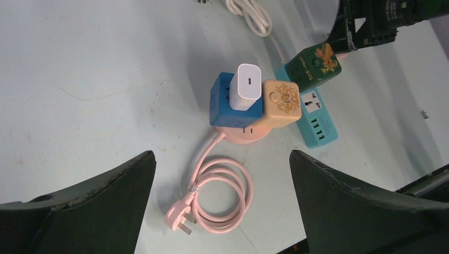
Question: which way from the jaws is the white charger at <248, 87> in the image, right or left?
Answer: right

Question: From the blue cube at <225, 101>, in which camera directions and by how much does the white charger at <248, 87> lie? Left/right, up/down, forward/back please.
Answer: right: 1.0 in, up: 0.4 in and back: 1.4 in

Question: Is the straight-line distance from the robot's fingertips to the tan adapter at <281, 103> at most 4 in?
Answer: no

